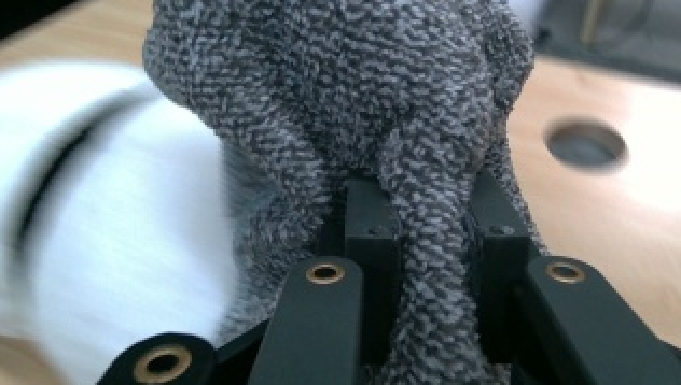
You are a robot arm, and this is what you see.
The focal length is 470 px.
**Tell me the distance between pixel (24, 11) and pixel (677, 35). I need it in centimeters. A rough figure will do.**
170

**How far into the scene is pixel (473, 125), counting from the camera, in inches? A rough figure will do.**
3

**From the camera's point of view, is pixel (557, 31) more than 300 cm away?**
no

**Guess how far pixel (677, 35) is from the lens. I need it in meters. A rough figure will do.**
1.38

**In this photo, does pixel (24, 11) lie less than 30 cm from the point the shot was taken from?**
no

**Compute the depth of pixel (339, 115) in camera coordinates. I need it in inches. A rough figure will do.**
4

